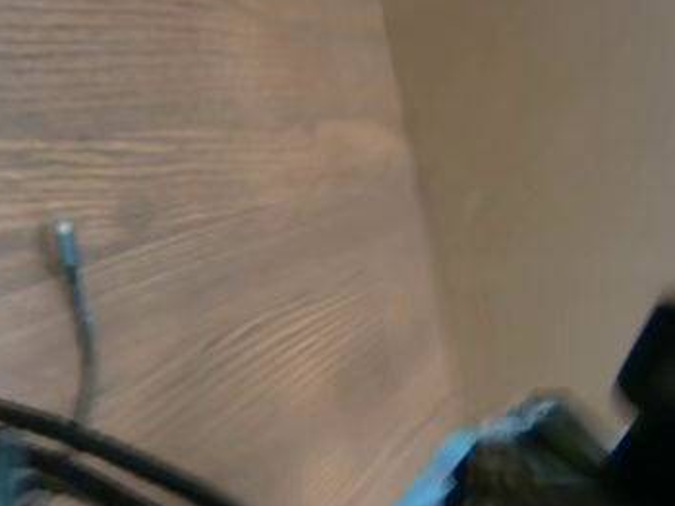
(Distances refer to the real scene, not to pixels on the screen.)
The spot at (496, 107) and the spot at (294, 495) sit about 53.6 centimetres from each other.
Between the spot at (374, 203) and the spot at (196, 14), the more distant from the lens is the spot at (374, 203).
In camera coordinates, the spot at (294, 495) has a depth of 55.8 centimetres.
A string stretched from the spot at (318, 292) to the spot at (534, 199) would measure 34.3 centimetres.
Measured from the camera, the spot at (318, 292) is 63.3 centimetres away.
